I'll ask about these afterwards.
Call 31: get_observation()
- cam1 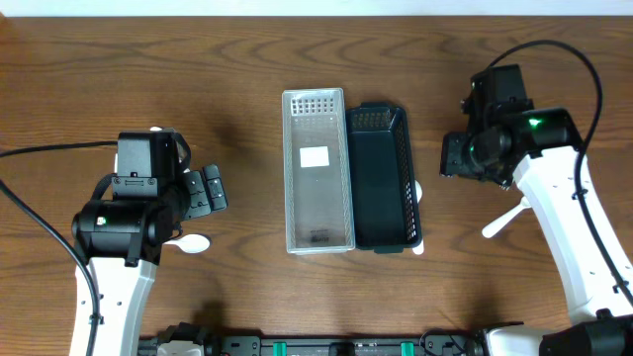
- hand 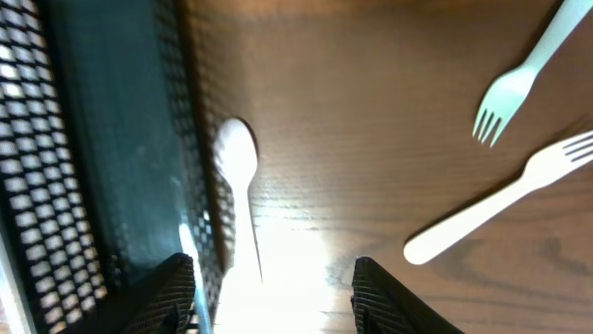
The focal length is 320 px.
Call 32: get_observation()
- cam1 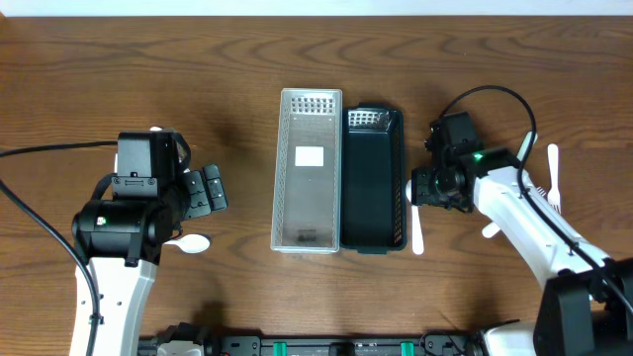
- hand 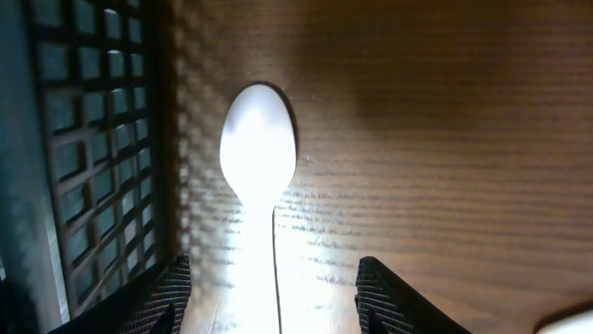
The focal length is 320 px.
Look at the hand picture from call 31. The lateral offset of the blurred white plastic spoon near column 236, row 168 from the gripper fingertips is 3 centimeters left.
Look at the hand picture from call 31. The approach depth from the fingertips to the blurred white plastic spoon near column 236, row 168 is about 17 centimeters.
